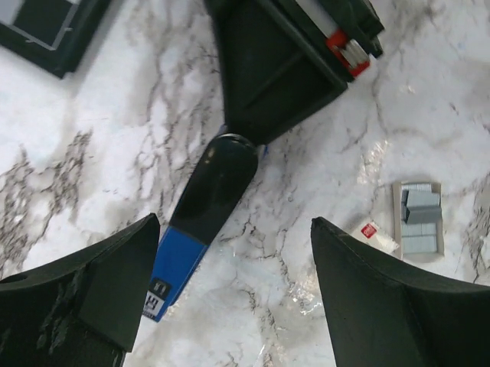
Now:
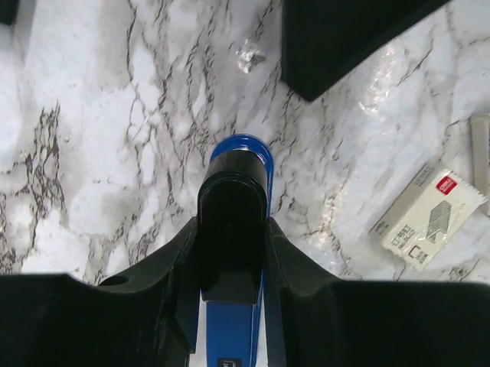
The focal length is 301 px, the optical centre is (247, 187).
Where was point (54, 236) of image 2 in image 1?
[62, 229]
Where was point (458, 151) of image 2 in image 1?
[384, 208]
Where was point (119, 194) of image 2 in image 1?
[121, 203]
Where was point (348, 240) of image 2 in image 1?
[294, 267]
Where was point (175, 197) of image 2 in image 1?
[164, 212]
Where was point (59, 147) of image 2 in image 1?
[84, 161]
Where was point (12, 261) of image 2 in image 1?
[23, 245]
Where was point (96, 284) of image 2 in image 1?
on the gripper
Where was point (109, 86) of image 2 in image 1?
[131, 123]
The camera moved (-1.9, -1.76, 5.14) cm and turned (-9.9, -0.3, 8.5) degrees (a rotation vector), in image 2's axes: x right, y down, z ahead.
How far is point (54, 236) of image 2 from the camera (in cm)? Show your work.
Match in image 1: (62, 229)
Lens distortion: small
With the camera's turn undone = (62, 229) rotated by (9.9, 0.3, -8.5) degrees = (71, 203)
Disparity in y = 203 - 236 = -33 px
Pixels from centre = 203 - 187 = 16 px
Depth = (focal length * move down - pixels from centre * move ahead) / disparity = (301 * (-1.76) - 16 * 5.14) / (-33) = (-529.76 - 82.24) / (-33) = -612 / (-33) = 18.5 cm
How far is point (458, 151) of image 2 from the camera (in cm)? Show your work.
Match in image 1: (384, 208)
Lens distortion: small
With the camera's turn undone = (384, 208) rotated by (9.9, 0.3, -8.5) degrees = (385, 135)
Disparity in x = 385 - 458 = -73 px
Pixels from centre = 385 - 247 = 138 px
Depth = (focal length * move right - pixels from centre * move ahead) / disparity = (301 * (-1.9) - 138 * 5.14) / (-73) = (-571.9 - 709.32) / (-73) = -1281.22 / (-73) = 17.6 cm
